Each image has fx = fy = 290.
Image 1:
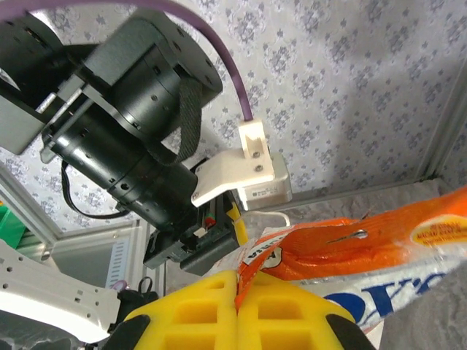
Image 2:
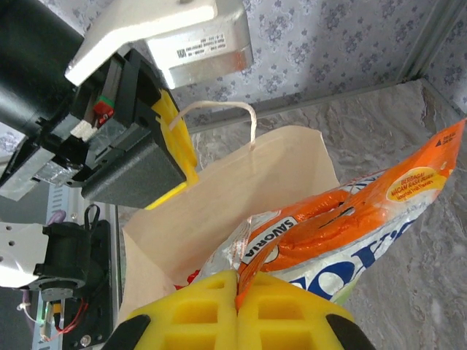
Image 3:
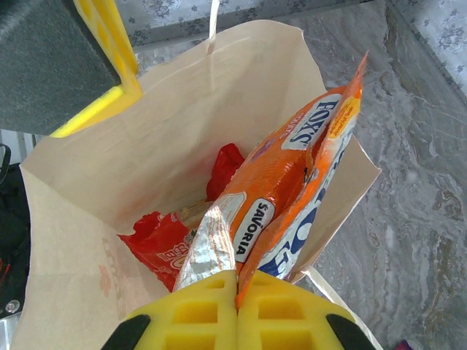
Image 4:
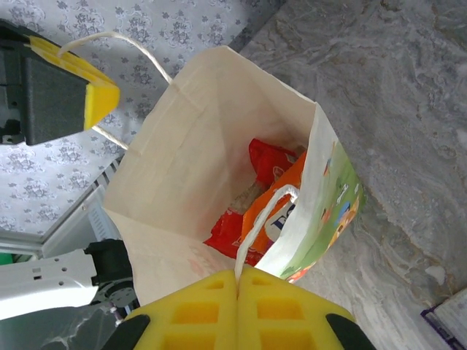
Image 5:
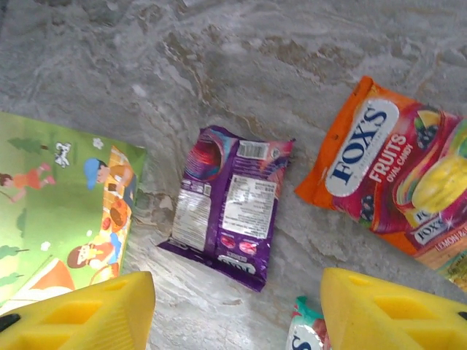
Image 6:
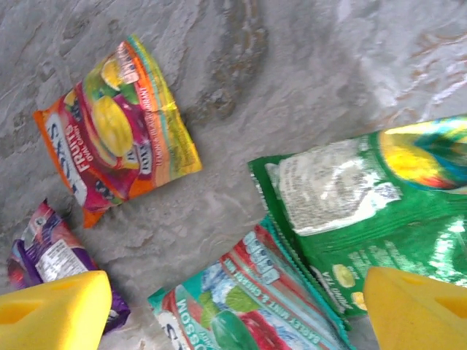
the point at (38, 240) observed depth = 297mm.
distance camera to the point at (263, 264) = 211mm.
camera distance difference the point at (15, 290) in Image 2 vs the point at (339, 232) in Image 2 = 364mm.
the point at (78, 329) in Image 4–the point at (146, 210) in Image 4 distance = 419mm.
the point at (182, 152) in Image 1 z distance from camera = 182mm.
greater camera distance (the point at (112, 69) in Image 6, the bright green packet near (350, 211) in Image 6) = The point at (112, 69) in Image 6.
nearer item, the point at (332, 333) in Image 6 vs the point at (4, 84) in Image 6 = The point at (332, 333) in Image 6.
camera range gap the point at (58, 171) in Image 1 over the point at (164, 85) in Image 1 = 454mm.
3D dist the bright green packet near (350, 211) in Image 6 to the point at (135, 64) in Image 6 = 205mm.
